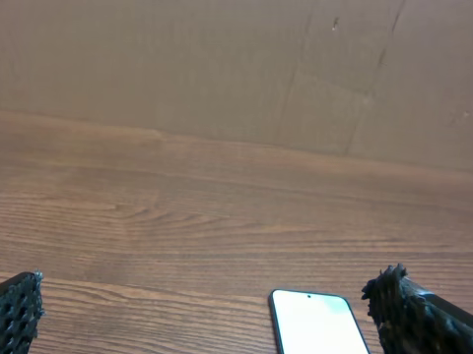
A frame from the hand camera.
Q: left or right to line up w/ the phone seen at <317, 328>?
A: The phone seen at <317, 328>? right.
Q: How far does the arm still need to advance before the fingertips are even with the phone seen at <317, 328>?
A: It's 4.9 inches.
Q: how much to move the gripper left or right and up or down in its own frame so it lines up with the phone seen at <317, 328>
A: Shift 4.2 inches right and 6.8 inches down.
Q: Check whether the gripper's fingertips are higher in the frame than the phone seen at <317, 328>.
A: Yes.
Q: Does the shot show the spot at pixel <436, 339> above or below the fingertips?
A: The spot at pixel <436, 339> appears below the fingertips in the shot.
